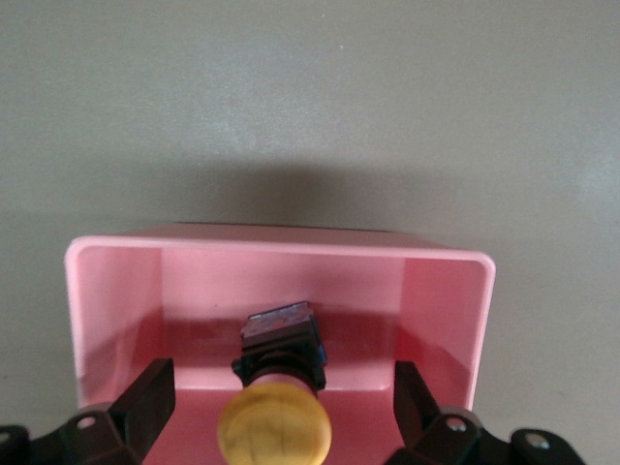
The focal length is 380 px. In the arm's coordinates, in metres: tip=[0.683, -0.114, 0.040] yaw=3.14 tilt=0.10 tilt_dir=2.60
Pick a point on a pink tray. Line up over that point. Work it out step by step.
Pink tray: pixel (441, 301)
Where the gripper would land: (287, 370)
Error right in the picture ≈ 0.068 m
Error up in the picture ≈ 0.028 m
Picture right, in the arm's axes = (cos(yaw), sin(yaw)) = (cos(3.14), sin(3.14)) = (-1.000, 0.002)
Picture up, in the arm's axes = (-sin(yaw), cos(yaw)) = (-0.002, -1.000)
Move = error right × picture right + error up × picture up = 0.068 × (-1.000, 0.002) + 0.028 × (-0.002, -1.000) = (-0.068, -0.028) m
New position = tip + move = (0.683, -0.114) + (-0.068, -0.028) = (0.615, -0.142) m
Distance to move = √((-0.068)² + (-0.028)²) = 0.074 m
Lined up before the move (within 0.02 m)? 0.074 ≥ 0.02, so no
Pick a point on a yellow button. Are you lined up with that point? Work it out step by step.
Yellow button: pixel (273, 430)
Where the gripper would land: (287, 370)
Error right in the picture ≈ -0.006 m
Error up in the picture ≈ 0.005 m (as if seen from straight overhead; perspective puts the point's pixel below the landing spot)
Picture right, in the arm's axes = (cos(yaw), sin(yaw)) = (cos(3.14), sin(3.14)) = (-1.000, 0.002)
Picture up, in the arm's axes = (-sin(yaw), cos(yaw)) = (-0.002, -1.000)
Move = error right × picture right + error up × picture up = -0.006 × (-1.000, 0.002) + 0.005 × (-0.002, -1.000) = (0.006, -0.005) m
New position = tip + move = (0.683, -0.114) + (0.006, -0.005) = (0.689, -0.119) m
Distance to move = √(0.006² + (-0.005)²) = 0.008 m
Lined up (within 0.02 m)? 0.008 < 0.02, so yes
